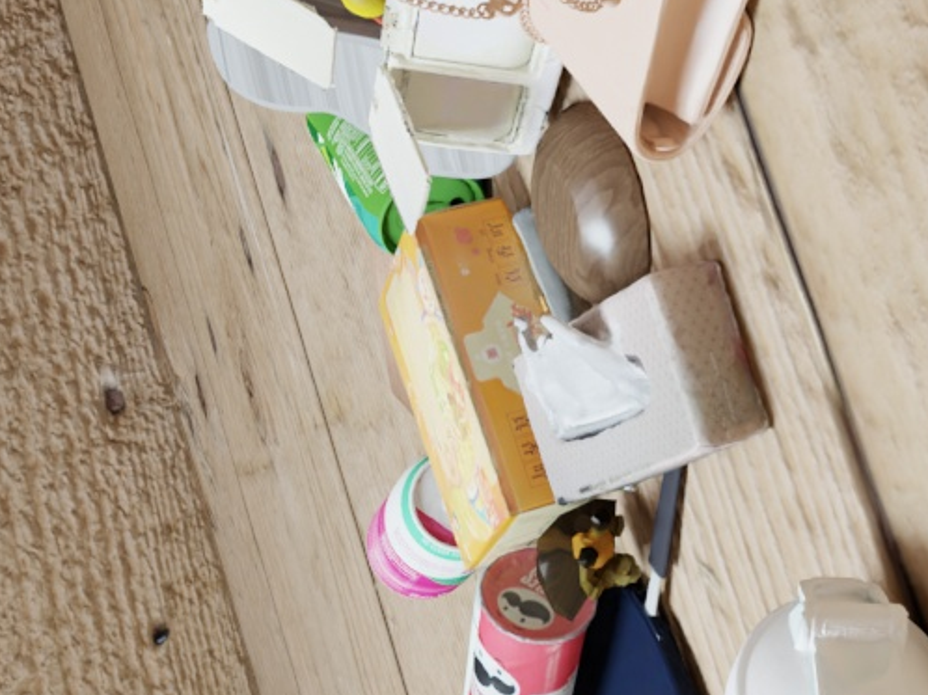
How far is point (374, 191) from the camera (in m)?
1.109
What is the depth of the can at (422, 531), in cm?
127.7
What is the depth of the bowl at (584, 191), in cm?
93.7
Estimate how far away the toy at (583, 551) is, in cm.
97.2
